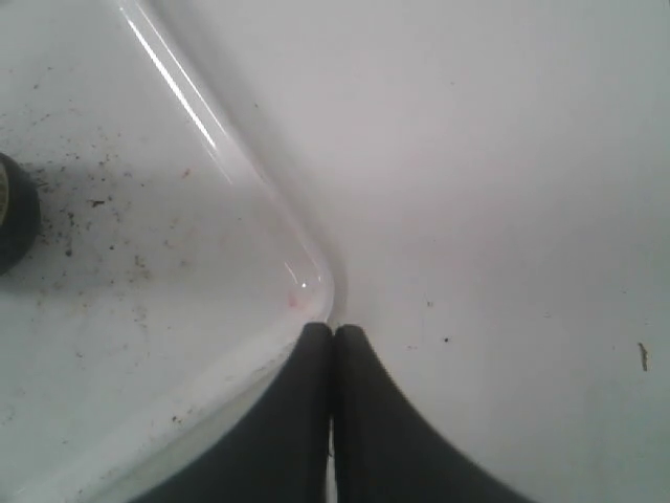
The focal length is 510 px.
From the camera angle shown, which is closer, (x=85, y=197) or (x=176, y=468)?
(x=176, y=468)

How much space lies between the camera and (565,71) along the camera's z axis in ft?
1.008

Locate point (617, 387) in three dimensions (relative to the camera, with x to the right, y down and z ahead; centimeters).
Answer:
(14.1, 7.9, 25.9)

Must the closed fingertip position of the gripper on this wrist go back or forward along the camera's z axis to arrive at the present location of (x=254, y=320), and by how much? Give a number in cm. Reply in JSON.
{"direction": "forward", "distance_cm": 12.8}

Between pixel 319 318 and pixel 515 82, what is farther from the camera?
pixel 515 82

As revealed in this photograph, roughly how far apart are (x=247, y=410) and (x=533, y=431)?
0.136m

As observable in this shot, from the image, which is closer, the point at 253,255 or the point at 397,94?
the point at 253,255

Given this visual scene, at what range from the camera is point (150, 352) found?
23.9 centimetres

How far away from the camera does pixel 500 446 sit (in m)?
0.246

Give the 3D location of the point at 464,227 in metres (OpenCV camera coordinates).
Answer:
(0.069, -0.001, 0.274)

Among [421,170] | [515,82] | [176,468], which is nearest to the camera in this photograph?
[176,468]

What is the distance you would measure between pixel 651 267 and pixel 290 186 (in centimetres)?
19.8

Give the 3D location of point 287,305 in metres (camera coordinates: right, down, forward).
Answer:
(-0.023, 0.037, 0.251)

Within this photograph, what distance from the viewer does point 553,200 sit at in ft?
0.930

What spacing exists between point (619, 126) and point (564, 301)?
0.366 feet

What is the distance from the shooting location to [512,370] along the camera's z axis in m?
0.256

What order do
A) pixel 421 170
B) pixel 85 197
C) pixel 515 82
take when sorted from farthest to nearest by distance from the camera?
1. pixel 515 82
2. pixel 421 170
3. pixel 85 197

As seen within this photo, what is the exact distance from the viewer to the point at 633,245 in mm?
281

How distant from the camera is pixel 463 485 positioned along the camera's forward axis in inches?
2.45

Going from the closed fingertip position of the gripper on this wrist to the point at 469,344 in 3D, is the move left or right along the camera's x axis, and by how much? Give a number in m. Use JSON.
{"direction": "right", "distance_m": 0.068}

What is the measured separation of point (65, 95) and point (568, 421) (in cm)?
30.0

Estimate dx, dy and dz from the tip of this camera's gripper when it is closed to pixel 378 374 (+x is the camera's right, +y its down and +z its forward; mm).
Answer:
(9, -5, -26)

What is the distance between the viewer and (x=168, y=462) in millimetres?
229

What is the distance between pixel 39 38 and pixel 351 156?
0.177 metres

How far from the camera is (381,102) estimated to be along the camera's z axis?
0.289m

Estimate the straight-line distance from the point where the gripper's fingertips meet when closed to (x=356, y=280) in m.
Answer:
0.141

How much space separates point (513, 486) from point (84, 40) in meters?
0.311
